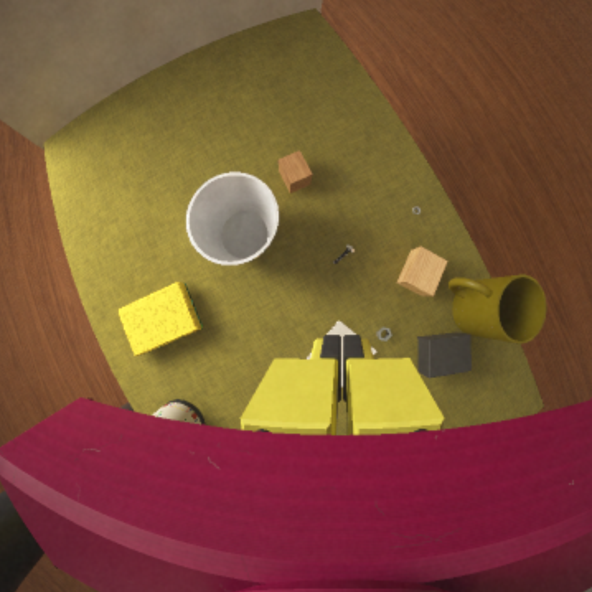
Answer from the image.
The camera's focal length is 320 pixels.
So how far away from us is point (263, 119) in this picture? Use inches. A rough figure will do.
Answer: About 15 inches
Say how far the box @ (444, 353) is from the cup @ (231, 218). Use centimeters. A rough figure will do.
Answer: About 31 centimeters
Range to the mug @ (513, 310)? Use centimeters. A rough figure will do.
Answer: About 35 centimeters
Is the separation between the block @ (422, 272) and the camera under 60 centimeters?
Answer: Yep
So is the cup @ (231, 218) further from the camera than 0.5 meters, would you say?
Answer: Nope
